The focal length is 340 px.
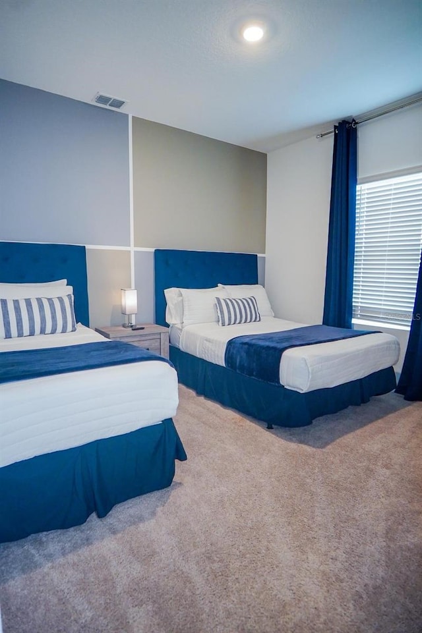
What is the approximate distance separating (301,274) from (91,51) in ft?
10.1

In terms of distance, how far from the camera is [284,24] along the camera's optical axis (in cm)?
219

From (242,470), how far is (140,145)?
326cm

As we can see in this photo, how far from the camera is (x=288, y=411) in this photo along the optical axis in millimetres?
2500

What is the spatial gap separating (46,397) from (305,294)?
346cm

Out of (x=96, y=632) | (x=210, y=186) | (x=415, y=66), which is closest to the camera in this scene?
(x=96, y=632)

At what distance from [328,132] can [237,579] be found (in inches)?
162

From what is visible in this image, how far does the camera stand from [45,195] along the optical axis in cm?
310

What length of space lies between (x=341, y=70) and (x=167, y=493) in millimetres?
3255

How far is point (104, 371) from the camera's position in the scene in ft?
5.74

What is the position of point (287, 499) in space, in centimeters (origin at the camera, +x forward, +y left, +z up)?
(181, -40, -97)

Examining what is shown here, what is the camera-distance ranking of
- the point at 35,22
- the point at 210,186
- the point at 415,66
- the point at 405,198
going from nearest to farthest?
the point at 35,22
the point at 415,66
the point at 405,198
the point at 210,186

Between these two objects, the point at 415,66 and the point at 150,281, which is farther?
the point at 150,281

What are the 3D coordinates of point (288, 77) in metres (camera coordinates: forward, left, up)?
(2.77, -0.63, 1.94)

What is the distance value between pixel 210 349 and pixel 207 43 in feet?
7.58

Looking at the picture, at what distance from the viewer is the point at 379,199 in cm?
354

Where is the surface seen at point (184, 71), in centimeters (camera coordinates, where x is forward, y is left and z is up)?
(268, 20, 192)

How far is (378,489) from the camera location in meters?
1.91

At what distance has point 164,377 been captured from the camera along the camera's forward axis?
1854 millimetres

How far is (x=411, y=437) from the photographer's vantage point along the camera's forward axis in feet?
8.21

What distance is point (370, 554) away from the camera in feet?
4.82
